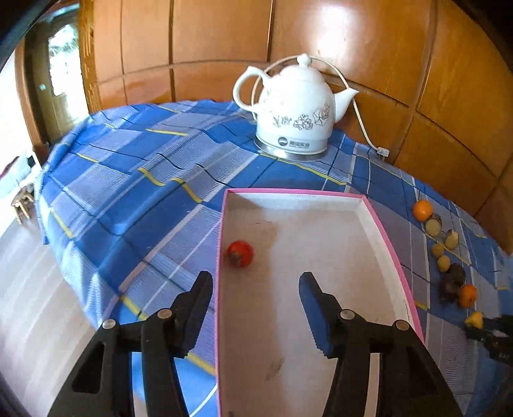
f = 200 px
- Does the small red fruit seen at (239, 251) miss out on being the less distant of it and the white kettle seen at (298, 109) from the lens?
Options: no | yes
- no
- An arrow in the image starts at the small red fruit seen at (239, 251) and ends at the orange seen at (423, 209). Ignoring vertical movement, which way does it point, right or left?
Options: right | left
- right
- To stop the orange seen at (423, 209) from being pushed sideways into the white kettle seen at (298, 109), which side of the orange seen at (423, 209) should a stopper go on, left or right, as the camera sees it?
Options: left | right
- left
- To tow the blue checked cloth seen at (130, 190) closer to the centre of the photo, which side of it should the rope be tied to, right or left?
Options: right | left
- right
